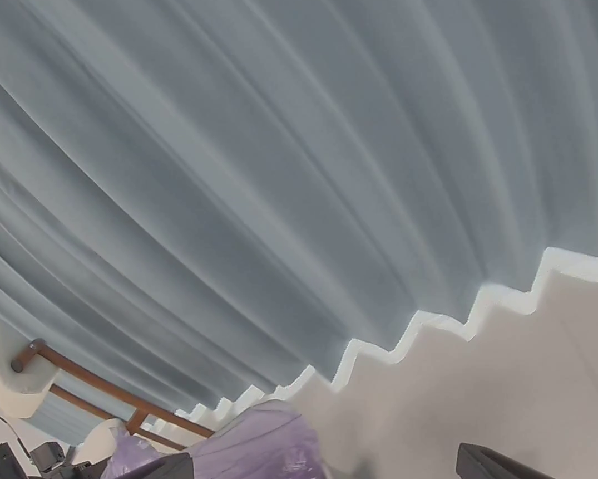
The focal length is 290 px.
Tell me the distance from the viewpoint to pixel (x=307, y=308). Measure in centimetres. Roughly is fine. Just the number.
75
Work out how far pixel (x=194, y=301) is from the camera's viewpoint. Measure in centimetres. Roughly is fine. Just the number.
70
Would pixel (x=503, y=214) be farther from the viewpoint than pixel (x=187, y=192)? (yes/no)
No.
What distance is there between pixel (x=475, y=85) and pixel (x=187, y=192)? Measure in centimetres. Roughly is fine. Just the number.
56
